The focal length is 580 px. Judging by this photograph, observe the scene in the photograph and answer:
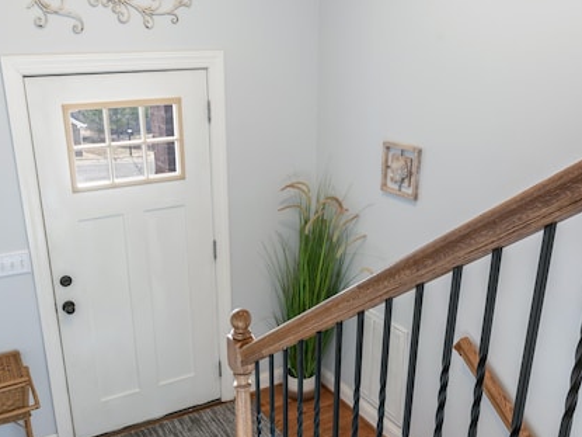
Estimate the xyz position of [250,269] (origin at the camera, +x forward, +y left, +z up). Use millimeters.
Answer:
(3540, 250, -309)

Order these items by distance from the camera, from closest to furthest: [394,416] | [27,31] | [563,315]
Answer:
[563,315]
[27,31]
[394,416]

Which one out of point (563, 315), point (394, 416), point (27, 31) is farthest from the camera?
point (394, 416)

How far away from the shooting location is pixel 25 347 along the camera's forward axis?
292 cm

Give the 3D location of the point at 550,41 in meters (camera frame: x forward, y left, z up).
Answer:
(2.17, -0.92, 0.62)

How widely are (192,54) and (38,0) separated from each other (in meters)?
0.77

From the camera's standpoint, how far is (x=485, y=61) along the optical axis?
244cm

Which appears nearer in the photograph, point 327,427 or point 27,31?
point 27,31

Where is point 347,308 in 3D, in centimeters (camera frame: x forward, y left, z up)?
(127, -12, -20)

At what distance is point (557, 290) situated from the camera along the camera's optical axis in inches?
86.9

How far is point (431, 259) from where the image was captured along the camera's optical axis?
1.02m

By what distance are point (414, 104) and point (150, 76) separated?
51.9 inches

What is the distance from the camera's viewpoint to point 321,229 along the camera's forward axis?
3.38 m

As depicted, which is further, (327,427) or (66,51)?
(327,427)

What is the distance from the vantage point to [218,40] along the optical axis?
3.12m

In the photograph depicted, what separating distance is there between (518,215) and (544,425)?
6.04ft

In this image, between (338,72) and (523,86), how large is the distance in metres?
1.25

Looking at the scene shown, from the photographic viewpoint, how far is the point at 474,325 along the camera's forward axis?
2.63 m

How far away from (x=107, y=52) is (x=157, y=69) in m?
0.26

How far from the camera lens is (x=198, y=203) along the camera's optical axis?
3.28 metres

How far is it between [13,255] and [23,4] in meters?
1.16

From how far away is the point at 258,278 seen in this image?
3585 millimetres

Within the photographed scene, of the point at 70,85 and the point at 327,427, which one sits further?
the point at 327,427
